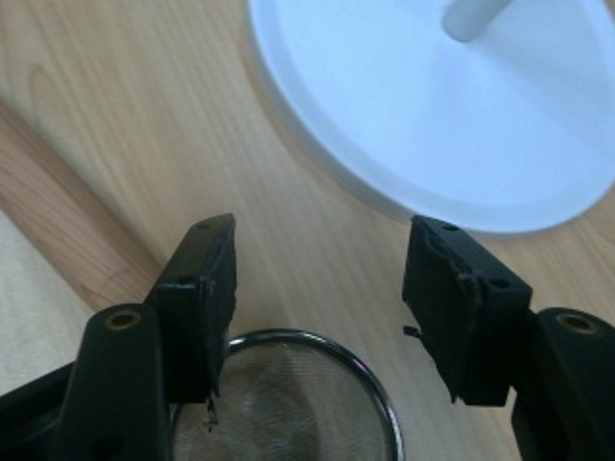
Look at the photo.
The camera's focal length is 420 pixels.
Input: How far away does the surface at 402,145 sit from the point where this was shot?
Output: Roughly 7.0 inches.
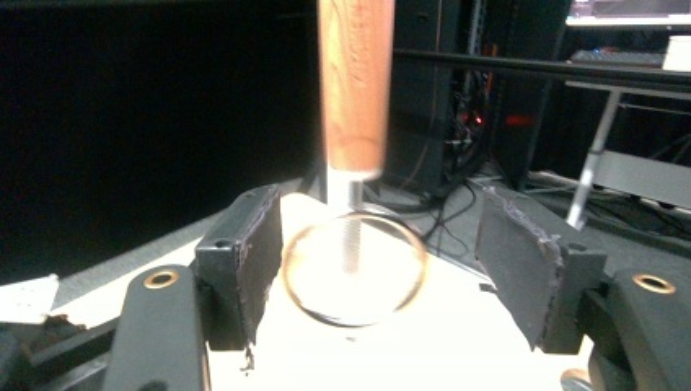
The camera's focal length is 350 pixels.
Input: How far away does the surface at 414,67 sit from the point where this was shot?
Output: Roughly 62.9 inches.
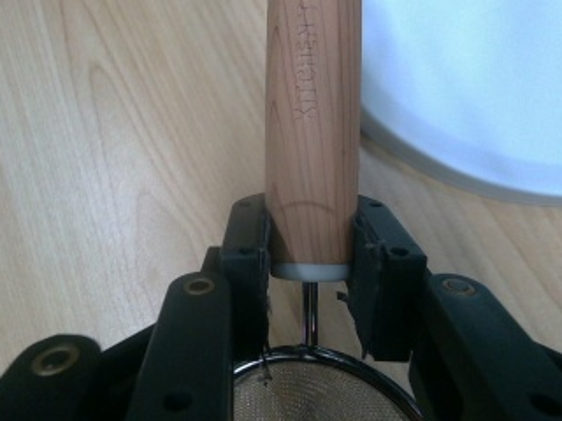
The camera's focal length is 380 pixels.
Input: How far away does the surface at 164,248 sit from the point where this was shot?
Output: Roughly 5.5 inches.
